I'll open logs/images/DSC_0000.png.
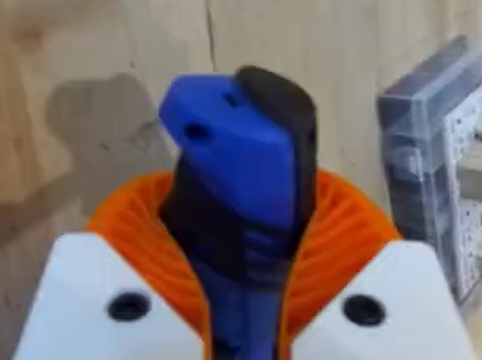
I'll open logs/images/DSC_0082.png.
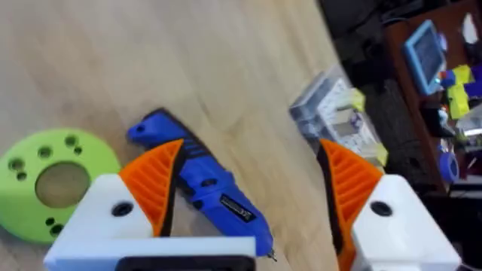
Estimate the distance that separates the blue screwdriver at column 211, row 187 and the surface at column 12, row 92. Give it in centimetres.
~18.3 cm.
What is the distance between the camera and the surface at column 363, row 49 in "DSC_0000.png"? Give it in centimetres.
~33.6 cm.
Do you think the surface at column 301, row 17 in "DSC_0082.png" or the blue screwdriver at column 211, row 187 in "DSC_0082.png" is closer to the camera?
The blue screwdriver at column 211, row 187 in "DSC_0082.png".
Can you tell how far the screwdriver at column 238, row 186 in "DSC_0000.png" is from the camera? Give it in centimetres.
~16.2 cm.
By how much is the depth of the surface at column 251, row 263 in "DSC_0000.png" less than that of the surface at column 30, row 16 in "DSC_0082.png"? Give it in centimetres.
6.4 cm.
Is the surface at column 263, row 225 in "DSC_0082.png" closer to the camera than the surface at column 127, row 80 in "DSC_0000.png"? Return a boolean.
False
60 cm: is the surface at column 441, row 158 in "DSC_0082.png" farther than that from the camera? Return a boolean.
True
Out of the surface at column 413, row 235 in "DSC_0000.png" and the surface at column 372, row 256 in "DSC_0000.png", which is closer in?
The surface at column 372, row 256 in "DSC_0000.png".
